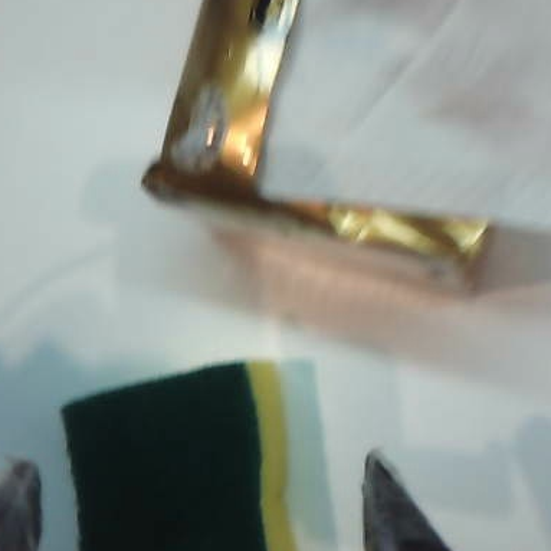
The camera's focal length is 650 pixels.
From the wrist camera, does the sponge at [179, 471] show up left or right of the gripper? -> Left
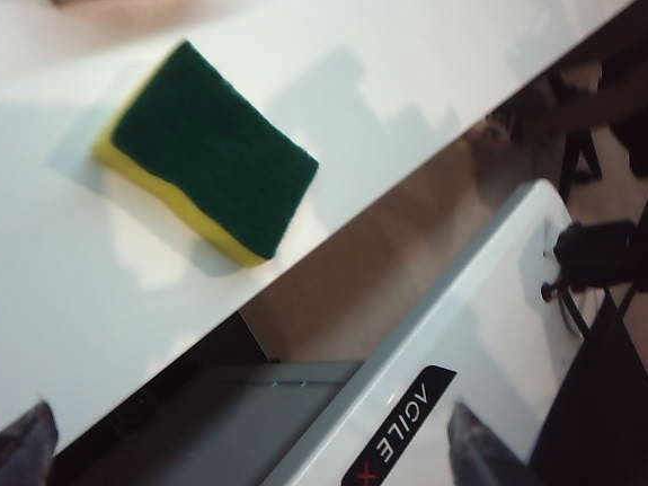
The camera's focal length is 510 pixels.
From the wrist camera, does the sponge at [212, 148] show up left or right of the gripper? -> Left
